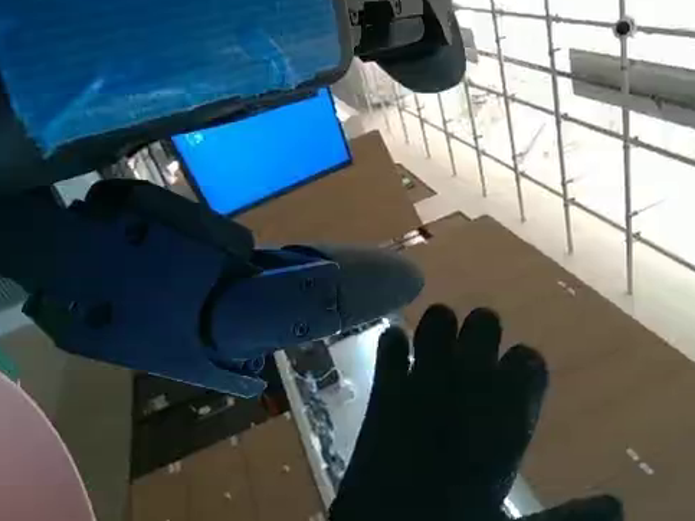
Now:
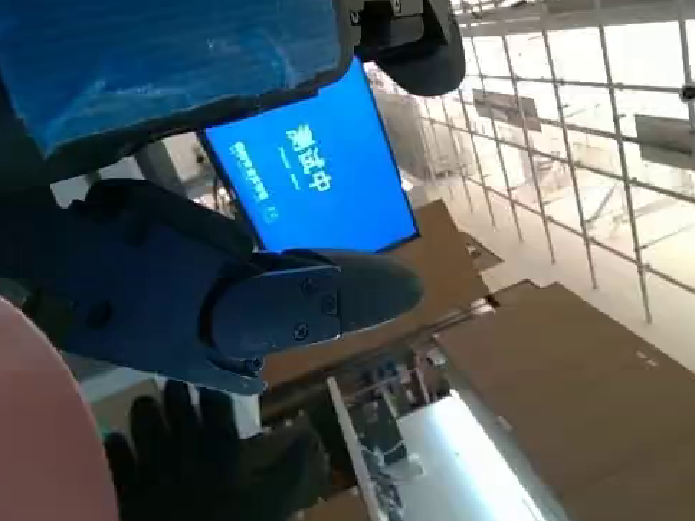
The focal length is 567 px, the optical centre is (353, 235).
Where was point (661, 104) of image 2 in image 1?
[594, 39]
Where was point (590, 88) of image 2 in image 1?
[528, 20]
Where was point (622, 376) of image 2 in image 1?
[543, 303]
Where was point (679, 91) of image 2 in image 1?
[613, 26]
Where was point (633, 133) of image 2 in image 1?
[567, 67]
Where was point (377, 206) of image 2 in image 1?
[309, 131]
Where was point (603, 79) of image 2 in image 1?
[541, 11]
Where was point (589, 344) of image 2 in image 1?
[514, 274]
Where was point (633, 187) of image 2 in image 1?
[564, 122]
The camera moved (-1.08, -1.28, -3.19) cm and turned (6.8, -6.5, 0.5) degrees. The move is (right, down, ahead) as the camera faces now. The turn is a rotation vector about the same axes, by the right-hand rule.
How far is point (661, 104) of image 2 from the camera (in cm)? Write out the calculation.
In image 1: (594, 39)
Lens distortion: small
Corrected for the turn = (594, 39) rotated by (-6.8, 6.5, -0.5) degrees = (663, 101)
Disparity in y = 101 − 104 = -3 px, too small to triangulate
Depth ≈ 290.9 cm
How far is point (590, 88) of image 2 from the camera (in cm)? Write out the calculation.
In image 1: (528, 20)
Lens distortion: small
Corrected for the turn = (528, 20) rotated by (-6.8, 6.5, -0.5) degrees = (592, 85)
Disparity in y = 85 − 88 = -3 px, too small to triangulate
Depth ≈ 343.2 cm
